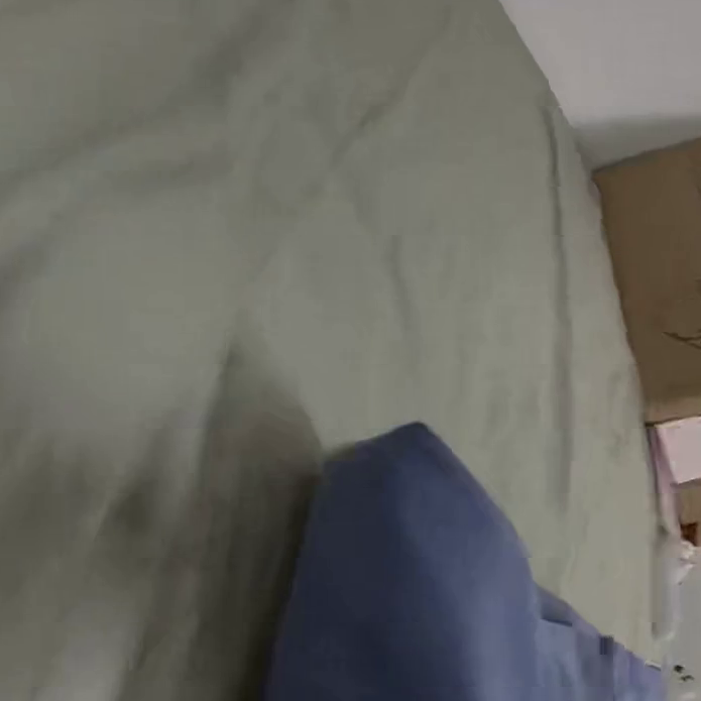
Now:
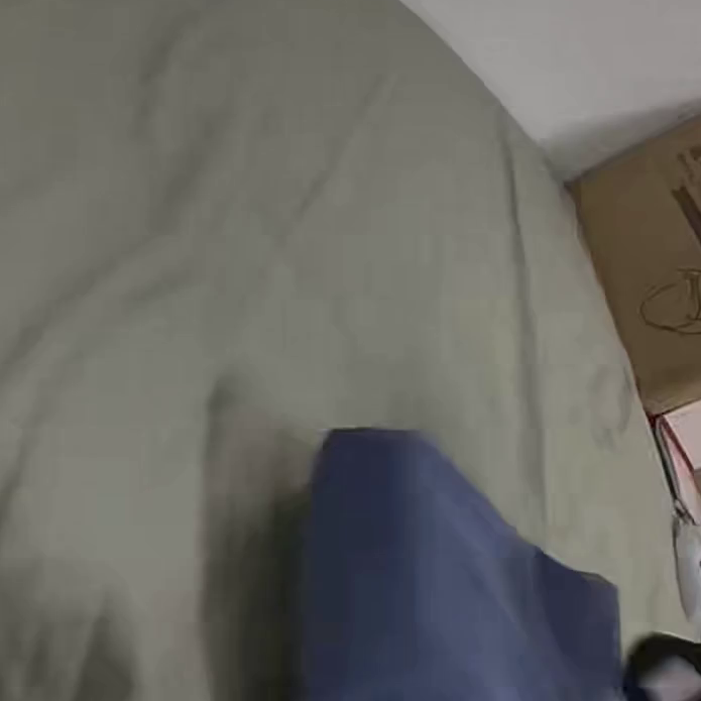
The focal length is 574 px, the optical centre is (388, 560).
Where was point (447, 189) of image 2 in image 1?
[501, 149]
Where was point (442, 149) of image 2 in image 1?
[497, 106]
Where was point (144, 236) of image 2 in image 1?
[169, 110]
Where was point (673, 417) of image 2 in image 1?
[666, 427]
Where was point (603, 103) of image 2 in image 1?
[648, 98]
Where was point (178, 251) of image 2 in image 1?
[210, 139]
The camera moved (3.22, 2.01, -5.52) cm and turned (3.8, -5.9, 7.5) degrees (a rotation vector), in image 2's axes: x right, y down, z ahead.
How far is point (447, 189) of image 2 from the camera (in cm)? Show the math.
Match in image 1: (501, 149)
Lens distortion: too large to triangulate
Depth ~ 42.0 cm
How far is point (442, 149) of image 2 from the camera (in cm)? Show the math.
Match in image 1: (497, 106)
Lens distortion: too large to triangulate
Depth ~ 45.2 cm
